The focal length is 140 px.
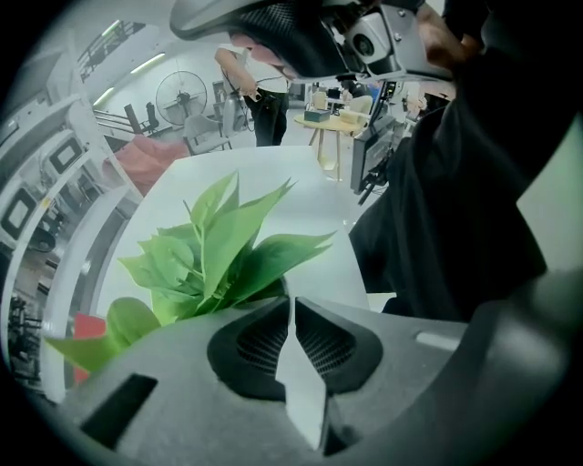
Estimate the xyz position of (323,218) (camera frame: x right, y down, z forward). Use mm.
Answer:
(69, -23, 285)

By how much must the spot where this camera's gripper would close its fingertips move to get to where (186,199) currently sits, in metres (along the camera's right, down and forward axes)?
(-0.298, -0.137, 0.210)

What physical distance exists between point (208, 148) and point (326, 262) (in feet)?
5.782

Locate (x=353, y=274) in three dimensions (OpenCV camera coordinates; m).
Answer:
(0.106, 0.076, 0.214)

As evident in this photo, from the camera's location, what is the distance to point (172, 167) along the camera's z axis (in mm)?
430

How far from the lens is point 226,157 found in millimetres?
451

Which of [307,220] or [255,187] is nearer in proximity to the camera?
[307,220]

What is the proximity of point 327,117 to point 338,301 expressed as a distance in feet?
4.601

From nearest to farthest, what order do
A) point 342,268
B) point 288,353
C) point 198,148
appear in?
point 288,353 → point 342,268 → point 198,148

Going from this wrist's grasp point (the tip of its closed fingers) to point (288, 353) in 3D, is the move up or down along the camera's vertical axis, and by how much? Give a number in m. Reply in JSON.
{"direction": "down", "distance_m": 0.119}

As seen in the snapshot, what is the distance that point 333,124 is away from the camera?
958 millimetres

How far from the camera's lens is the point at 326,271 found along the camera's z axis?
0.717 ft

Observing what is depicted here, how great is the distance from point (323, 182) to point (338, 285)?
26.9 centimetres

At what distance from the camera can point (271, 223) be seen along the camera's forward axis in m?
0.278

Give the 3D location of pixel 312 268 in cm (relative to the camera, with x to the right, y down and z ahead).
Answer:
(3.6, 6.4, 22.3)

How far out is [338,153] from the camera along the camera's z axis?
1.303 metres

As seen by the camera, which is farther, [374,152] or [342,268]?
[342,268]

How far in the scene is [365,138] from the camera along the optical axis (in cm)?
14.4

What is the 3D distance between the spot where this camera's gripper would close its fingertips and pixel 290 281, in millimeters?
104

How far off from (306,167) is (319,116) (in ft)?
2.957

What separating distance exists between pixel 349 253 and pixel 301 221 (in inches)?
4.43

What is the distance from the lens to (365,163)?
0.169 meters

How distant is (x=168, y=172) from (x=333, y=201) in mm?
621

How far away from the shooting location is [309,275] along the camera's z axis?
21.5 centimetres

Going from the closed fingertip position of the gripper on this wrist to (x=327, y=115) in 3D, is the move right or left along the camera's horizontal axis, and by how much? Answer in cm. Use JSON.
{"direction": "right", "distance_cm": 31.3}

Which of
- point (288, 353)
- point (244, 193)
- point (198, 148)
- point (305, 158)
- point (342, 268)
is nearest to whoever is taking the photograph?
point (288, 353)

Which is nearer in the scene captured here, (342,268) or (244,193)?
(342,268)
